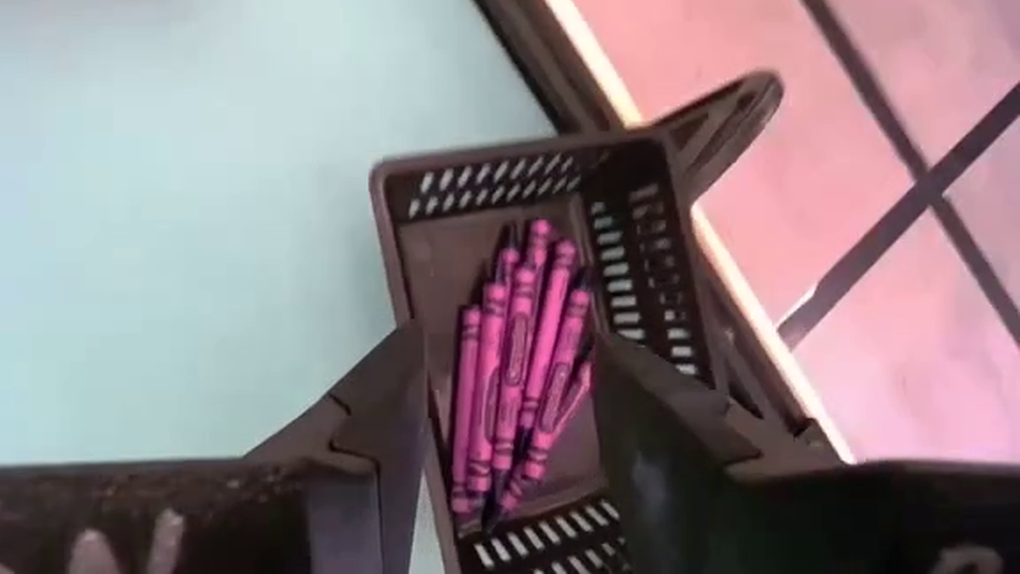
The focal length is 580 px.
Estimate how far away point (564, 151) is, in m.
0.201
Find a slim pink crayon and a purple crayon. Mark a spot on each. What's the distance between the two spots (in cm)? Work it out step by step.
Slim pink crayon: pixel (565, 248), depth ≈ 24.0 cm
Purple crayon: pixel (482, 417), depth ≈ 22.2 cm
Offset across the image ≈ 7.4 cm
Depth offset = 24.0 - 22.2 = 1.8 cm
Total distance = sqrt(offset across the image^2 + depth offset^2) = sqrt(7.4^2 + 1.8^2) = 7.6 cm
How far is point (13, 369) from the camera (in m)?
0.193
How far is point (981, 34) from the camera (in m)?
1.304
